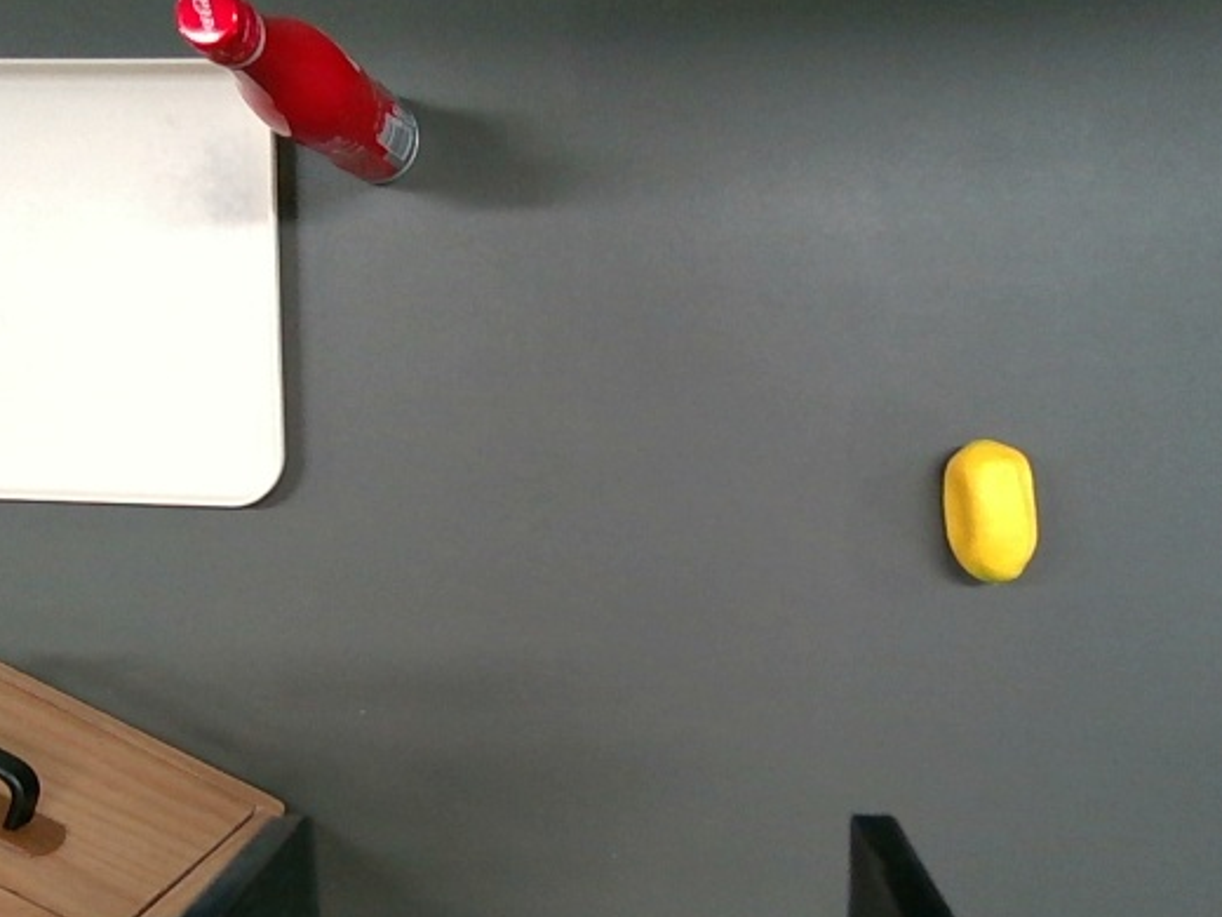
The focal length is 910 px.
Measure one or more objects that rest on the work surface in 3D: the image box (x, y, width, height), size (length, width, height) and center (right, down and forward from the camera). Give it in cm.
1. yellow object: [942, 440, 97, 143], [7.6, 4.6, 4.6], [21.4, 2.8, 51.7] cm

